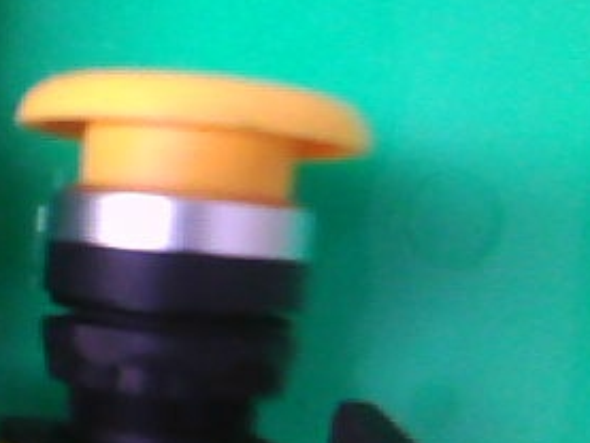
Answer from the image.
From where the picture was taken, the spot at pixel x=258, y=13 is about 6.7 inches away.
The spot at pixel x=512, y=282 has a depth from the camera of 7.2 inches.
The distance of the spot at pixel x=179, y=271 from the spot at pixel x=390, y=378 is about 3.1 inches.
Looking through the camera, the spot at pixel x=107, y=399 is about 4.1 inches away.
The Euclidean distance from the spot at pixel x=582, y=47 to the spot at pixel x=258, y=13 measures 2.2 inches.
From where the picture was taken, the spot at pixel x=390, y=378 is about 6.9 inches away.
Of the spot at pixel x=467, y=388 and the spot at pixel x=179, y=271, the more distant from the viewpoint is the spot at pixel x=467, y=388.
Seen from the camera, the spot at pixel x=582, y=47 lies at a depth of 7.4 inches.
